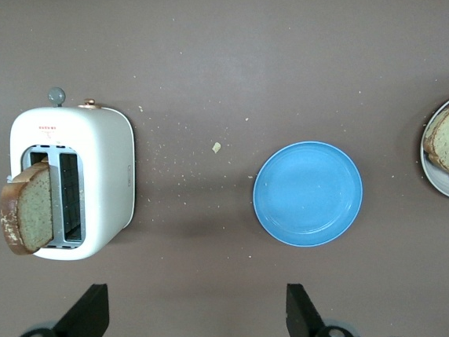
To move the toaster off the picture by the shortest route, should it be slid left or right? left
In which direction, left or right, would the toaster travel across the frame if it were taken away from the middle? left
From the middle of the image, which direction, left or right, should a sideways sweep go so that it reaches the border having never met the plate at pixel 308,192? left
